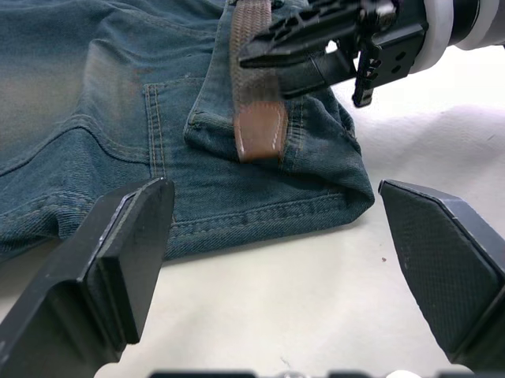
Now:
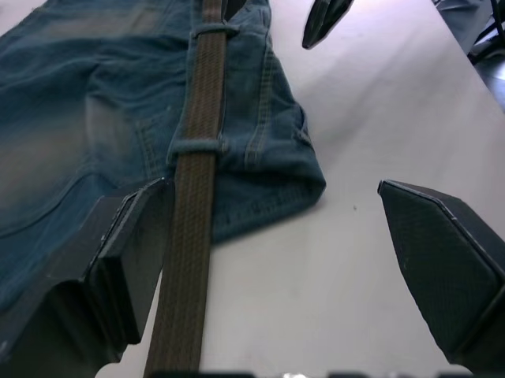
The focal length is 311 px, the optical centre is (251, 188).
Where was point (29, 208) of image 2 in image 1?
out of view
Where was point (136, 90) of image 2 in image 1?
[153, 48]
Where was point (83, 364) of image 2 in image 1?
on the gripper
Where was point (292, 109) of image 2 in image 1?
[340, 106]
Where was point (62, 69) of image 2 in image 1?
[69, 6]
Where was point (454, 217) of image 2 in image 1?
on the gripper
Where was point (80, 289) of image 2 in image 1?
on the gripper
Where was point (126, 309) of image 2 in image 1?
on the gripper
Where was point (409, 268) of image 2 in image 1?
on the gripper
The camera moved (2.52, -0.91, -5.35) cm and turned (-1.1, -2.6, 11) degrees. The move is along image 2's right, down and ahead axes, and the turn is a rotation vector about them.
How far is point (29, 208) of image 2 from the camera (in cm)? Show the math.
Match in image 1: out of view, so can't triangulate
Depth ≈ 27.2 cm
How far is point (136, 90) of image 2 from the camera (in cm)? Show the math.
Match in image 1: (153, 48)
Lens distortion: small
Without the rotation = (153, 48) rotated by (1.1, 2.6, -11) degrees = (142, 63)
Shift in y = 63 − 90 = -27 px
Pixels from centre = 63 − 188 = -125 px
Depth = (focal length × move down − pixels from centre × move ahead) ÷ shift = (311 × (-0.91) − (-125) × (-5.35)) ÷ (-27) = (-283.01 − 668.75) ÷ (-27) = -951.76 ÷ (-27) = 35.3 cm
